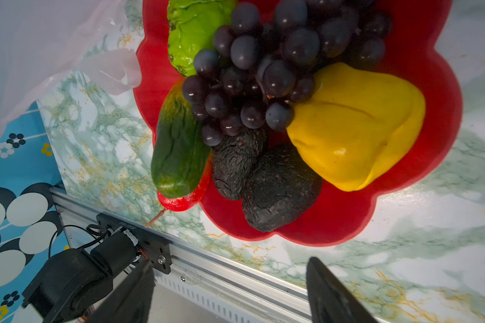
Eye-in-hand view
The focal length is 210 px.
Question: If this photo were flipped upside down, would the avocado located at column 283, row 184 appear below the yellow fruit located at column 353, row 130?
Answer: No.

Question: Which direction in the camera image, left or right, would you advise sending the gripper so it ends up farther from the yellow fruit located at column 353, row 130?
Answer: Left.

Question: Suppose two copies of the yellow fruit located at column 353, row 130 slid sideways at the same speed in opposite directions. Which way, left or right, is the one that exits the photo last going?
Answer: Left.

Question: Gripper yanks the avocado located at column 283, row 184 sideways, camera view: which way does it go, left or right?
Answer: Left.

